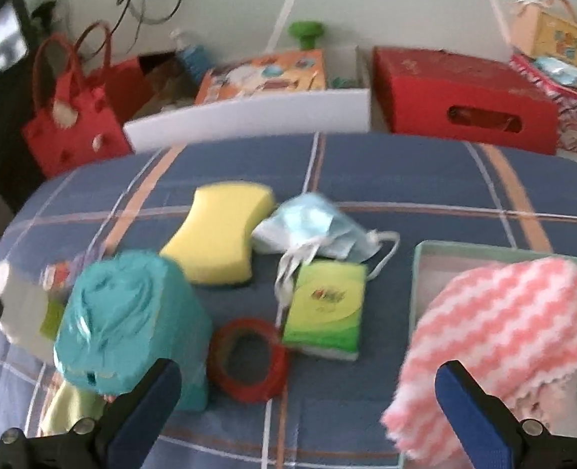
### please estimate depth for the pink-white towel at (496, 334)
135 millimetres

### whats closer to the camera the teal bag at (130, 324) or the yellow sponge at (220, 234)
the teal bag

### Find the distance between the spot at pixel (418, 123) and the camera.
440 millimetres

### How far off is the spot at pixel (455, 170) from whoever took this picture?
308 millimetres

### Give the depth of the spot at pixel (180, 169) relative to the camera.
381 millimetres

